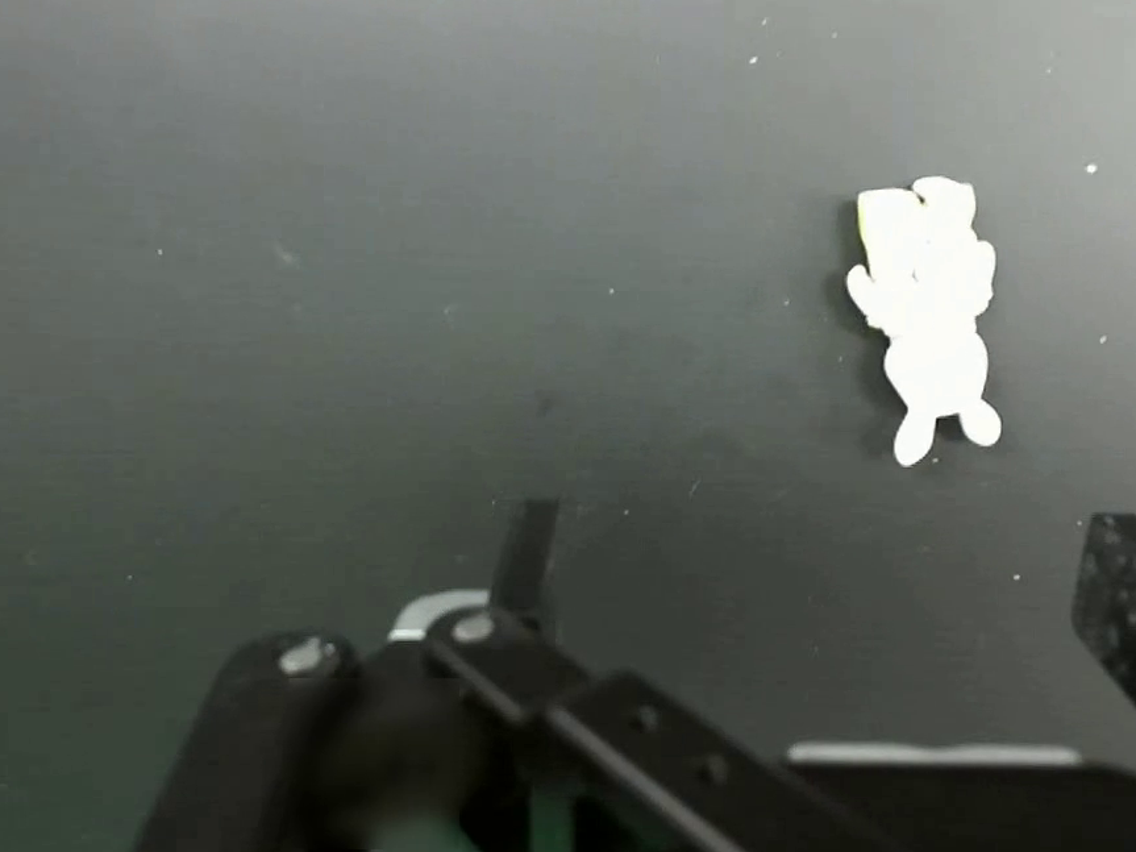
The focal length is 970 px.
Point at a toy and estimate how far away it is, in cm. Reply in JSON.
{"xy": [932, 318], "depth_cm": 32.6}
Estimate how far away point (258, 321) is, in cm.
38.9
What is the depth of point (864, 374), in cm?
36.1
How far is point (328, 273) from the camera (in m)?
0.380
